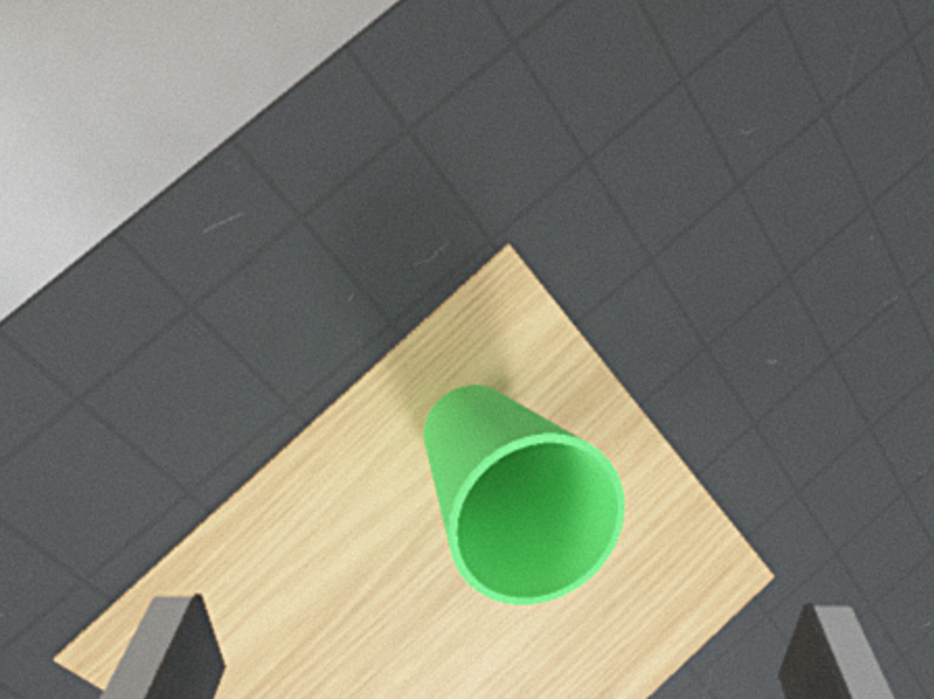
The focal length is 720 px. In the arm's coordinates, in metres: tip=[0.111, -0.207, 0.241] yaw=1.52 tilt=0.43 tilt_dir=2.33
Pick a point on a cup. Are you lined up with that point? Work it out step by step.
Cup: at (523, 500)
Spot straight below the gripper: (366, 355)
Offset right in the picture ≈ 0.061 m
Offset up in the picture ≈ -0.058 m
Picture right, in the arm's axes = (cos(yaw), sin(yaw)) = (cos(1.52), sin(1.52)) = (0.051, 0.999)
Picture up, in the arm's axes = (-sin(yaw), cos(yaw)) = (-0.999, 0.051)
Move = offset right × picture right + offset up × picture up = 0.061 × (0.051, 0.999) + (-0.058) × (-0.999, 0.051) = (0.061, 0.058) m
New position = tip + move = (0.111, -0.207) + (0.061, 0.058) = (0.172, -0.149) m
Distance to move = √(0.061² + 0.058²) = 0.084 m
Lined up (within 0.02 m)? 0.084 ≥ 0.02, so no
